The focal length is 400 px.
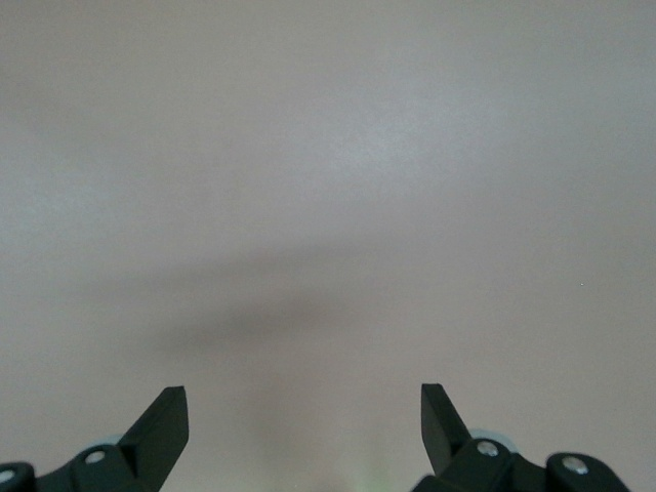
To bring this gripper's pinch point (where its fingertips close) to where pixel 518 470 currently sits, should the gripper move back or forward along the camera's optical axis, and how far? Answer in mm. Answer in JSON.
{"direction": "back", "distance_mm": 61}

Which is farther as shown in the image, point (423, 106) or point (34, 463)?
point (34, 463)

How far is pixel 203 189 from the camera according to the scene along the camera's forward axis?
24.76 inches

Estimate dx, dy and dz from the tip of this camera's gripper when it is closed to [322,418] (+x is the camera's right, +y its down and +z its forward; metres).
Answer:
(-0.004, 0.236, 0.519)

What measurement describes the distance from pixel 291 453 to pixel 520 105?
27.19 inches

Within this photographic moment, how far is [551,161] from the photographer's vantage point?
62.2cm

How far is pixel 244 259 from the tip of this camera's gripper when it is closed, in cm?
50.0

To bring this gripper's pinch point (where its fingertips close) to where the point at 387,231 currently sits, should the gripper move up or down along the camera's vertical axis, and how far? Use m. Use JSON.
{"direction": "up", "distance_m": 0.086}

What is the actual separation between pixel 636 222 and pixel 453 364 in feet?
1.229

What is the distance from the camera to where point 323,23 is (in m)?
0.596

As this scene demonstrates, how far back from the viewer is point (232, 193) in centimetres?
63.0

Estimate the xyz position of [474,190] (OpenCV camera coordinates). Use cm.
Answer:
(22.9, -9.2, 63.2)

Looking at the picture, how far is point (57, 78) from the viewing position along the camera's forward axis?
60.7 cm

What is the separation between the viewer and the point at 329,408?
680 mm

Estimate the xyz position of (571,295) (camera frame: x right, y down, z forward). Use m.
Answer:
(0.402, 0.080, 0.656)

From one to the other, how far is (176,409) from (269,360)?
0.544 meters

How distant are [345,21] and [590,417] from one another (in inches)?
30.59

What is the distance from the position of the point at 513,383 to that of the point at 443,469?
0.672m

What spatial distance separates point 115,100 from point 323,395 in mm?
582

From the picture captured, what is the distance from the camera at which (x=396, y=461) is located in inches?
27.42

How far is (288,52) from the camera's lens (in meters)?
0.603

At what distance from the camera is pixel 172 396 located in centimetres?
14.2

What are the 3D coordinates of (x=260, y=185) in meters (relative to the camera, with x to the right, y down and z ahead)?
(-0.110, -0.099, 0.628)
